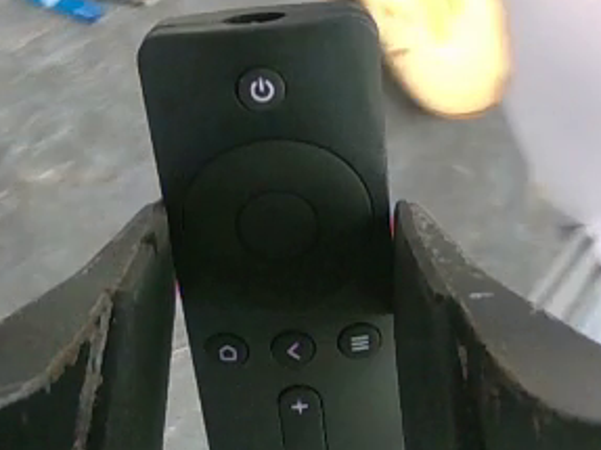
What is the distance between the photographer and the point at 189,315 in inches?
5.63

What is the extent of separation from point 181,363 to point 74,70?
159mm

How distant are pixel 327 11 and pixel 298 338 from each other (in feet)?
0.185

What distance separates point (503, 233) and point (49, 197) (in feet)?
1.360

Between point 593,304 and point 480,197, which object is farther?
point 593,304

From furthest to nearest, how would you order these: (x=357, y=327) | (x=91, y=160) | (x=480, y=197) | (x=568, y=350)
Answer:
(x=480, y=197), (x=91, y=160), (x=357, y=327), (x=568, y=350)

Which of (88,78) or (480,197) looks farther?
(480,197)

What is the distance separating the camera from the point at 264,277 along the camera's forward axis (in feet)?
0.455

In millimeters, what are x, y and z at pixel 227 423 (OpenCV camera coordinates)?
(-13, 36, 154)

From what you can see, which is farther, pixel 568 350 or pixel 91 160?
pixel 91 160

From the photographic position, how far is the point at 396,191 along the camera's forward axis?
59.3 cm

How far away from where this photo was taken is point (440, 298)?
10.6 cm

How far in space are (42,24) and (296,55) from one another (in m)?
0.319

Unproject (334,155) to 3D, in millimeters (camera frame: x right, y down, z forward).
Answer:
(5, -11, 129)

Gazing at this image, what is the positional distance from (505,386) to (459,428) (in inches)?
0.83

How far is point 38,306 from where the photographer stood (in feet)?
0.327

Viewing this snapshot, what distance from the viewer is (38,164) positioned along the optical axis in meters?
0.389

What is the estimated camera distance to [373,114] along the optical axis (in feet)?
0.416

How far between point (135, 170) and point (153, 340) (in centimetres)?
31.5

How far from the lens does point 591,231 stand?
798mm

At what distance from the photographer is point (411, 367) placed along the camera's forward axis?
0.130 meters

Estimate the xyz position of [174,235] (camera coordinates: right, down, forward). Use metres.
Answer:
(-0.021, 0.001, 0.136)

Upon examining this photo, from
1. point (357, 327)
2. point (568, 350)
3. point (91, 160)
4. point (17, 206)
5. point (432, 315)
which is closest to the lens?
point (568, 350)
